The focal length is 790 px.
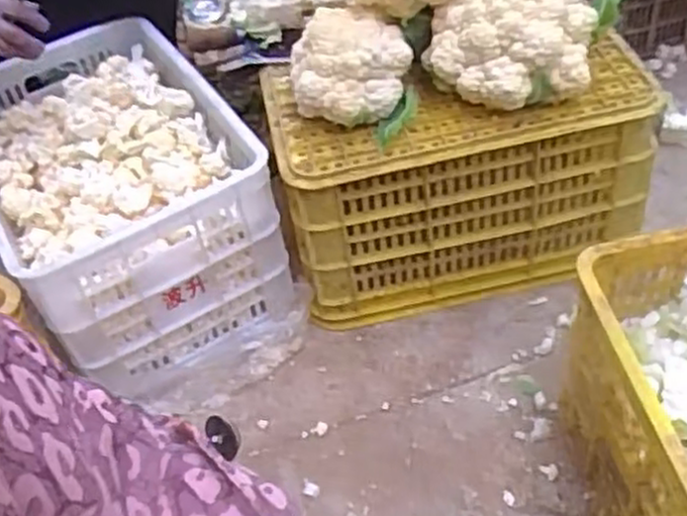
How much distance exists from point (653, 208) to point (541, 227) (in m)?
0.309

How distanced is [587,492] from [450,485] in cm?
16.9

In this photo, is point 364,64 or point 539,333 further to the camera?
point 539,333

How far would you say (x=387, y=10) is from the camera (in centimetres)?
107.4

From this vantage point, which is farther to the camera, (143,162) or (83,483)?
(143,162)

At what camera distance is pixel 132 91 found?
4.045 ft

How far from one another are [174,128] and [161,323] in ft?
1.016

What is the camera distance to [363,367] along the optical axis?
1144mm

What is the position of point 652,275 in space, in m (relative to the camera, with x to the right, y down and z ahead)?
(0.362, 0.021, 0.919)

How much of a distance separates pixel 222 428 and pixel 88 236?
727 mm

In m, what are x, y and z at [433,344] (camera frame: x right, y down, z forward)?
(0.132, 0.127, 1.152)

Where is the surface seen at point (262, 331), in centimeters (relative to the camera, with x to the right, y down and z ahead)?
(-12.0, 11.0, 117.0)

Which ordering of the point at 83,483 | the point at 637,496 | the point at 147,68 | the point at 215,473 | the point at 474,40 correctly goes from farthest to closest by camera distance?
the point at 147,68 > the point at 474,40 > the point at 637,496 > the point at 215,473 > the point at 83,483

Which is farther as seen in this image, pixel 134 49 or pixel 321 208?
pixel 134 49

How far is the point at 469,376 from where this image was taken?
1106mm

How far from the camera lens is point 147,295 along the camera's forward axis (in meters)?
1.046

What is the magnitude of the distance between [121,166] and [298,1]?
0.373 m

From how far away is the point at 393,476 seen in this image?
1012 mm

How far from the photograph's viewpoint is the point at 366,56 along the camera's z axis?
1011mm

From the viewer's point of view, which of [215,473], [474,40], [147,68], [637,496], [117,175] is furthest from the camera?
[147,68]

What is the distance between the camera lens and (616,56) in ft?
3.688

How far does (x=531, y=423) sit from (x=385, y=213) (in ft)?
1.124

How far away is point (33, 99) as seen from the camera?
1.296m
